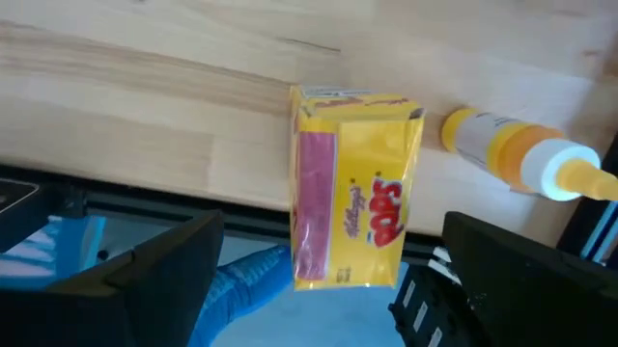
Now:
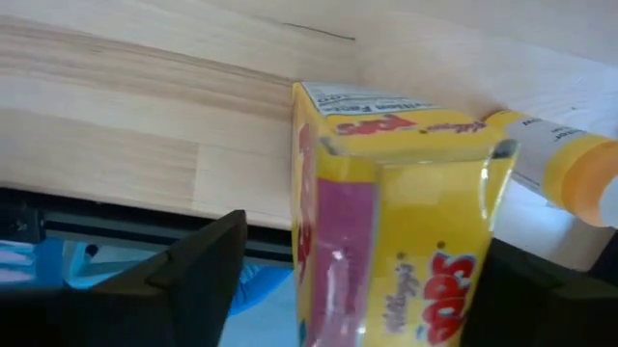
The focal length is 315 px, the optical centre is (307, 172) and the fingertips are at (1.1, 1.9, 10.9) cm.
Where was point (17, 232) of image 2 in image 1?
[66, 209]
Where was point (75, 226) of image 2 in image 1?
[111, 206]
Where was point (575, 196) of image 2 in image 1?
[505, 166]
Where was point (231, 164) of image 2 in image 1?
[240, 153]
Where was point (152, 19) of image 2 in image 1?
[179, 36]
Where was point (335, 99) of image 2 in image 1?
[318, 90]
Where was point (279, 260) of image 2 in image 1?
[281, 238]
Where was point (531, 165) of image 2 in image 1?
[478, 146]
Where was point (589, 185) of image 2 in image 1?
[514, 156]
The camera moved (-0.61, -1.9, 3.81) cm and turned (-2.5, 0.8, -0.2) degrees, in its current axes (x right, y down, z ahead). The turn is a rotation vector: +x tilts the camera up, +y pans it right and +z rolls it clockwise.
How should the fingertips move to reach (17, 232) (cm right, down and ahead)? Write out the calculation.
In image 1: (66, 209)
Lens distortion: small
Without the rotation = (66, 209) rotated by (2.5, -0.8, 0.2) degrees = (60, 195)
Disparity in x = 60 - 17 = 43 px
Pixels from centre = 60 - 307 = -247 px
Depth = (focal length * move right - pixels from centre * move ahead) / disparity = (315 * (-0.61) - (-247) * 3.81) / 43 = (-192.15 - (-941.07)) / 43 = 748.92 / 43 = 17.4 cm
Right of the camera ≈ -16.2 cm
Down from the camera ≈ 3.4 cm
From the fingertips = (right, down, depth) - fingertips = (-16.2, 3.4, 17.4) - (1.1, 1.9, 10.9) = (-17.3, 1.5, 6.5) cm
Would closing now pinch that exact spot? no
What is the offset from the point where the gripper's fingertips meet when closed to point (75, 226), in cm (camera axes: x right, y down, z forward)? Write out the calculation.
In image 1: (111, 206)
Lens distortion: small
Without the rotation = (111, 206) rotated by (2.5, -0.8, 0.2) degrees = (105, 192)
Disparity in y = 192 - 226 = -34 px
Pixels from centre = 192 - 172 = 20 px
Depth = (focal length * move down - pixels from centre * move ahead) / disparity = (315 * (-1.9) - 20 * 3.81) / (-34) = (-598.5 - 76.2) / (-34) = -674.7 / (-34) = 19.8 cm
Right of the camera ≈ -14.8 cm
Down from the camera ≈ 3.5 cm
From the fingertips = (right, down, depth) - fingertips = (-14.8, 3.5, 19.8) - (1.1, 1.9, 10.9) = (-15.9, 1.6, 8.9) cm
Would closing now pinch that exact spot? no
